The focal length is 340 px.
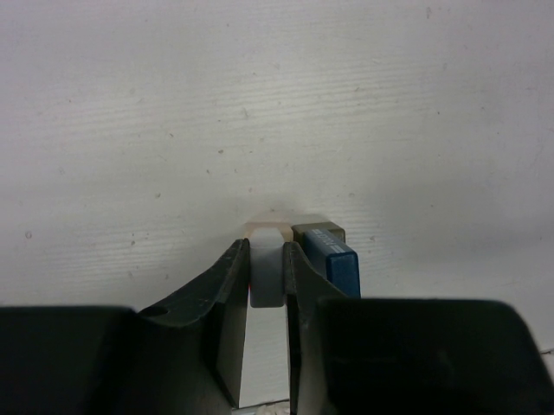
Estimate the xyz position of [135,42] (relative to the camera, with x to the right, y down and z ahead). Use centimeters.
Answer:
(-9.2, -10.5, 20.9)

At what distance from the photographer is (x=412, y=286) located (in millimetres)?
253

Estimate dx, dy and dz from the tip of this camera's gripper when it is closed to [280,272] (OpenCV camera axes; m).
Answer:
(0.007, 0.003, -0.001)

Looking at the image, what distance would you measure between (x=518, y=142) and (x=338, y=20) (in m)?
0.160

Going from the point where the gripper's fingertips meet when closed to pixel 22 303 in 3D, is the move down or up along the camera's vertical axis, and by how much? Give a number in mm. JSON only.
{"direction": "down", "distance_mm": 37}

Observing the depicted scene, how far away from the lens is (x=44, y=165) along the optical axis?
21.0 cm

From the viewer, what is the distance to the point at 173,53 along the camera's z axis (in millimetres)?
213

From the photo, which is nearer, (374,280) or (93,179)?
(93,179)

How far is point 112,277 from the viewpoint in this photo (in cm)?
22.5

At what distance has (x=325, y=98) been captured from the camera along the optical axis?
228 millimetres

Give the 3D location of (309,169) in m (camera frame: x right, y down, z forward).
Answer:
(0.018, -0.028, 0.232)

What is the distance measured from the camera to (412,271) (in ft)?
0.825

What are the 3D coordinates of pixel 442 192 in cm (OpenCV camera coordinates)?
(11.8, -1.3, 24.6)

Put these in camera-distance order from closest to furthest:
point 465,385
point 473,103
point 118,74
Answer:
1. point 465,385
2. point 118,74
3. point 473,103

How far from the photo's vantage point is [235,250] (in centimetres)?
13.0

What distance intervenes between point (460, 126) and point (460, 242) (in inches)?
3.38

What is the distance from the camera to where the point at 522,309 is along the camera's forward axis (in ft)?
0.879

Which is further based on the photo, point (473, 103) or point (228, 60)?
point (473, 103)

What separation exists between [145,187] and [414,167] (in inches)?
7.32

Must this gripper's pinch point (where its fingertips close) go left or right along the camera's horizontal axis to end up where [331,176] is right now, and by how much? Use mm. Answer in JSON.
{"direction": "right", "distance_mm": 43}

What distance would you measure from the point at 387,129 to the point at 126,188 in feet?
0.593

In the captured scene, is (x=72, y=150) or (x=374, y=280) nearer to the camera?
(x=72, y=150)

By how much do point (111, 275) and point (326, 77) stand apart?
19.7cm

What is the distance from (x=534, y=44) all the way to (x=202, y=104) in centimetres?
24.1

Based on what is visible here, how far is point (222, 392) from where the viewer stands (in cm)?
8.8

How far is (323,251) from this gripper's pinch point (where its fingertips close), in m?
0.030

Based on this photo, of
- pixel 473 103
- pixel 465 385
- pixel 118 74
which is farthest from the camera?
pixel 473 103
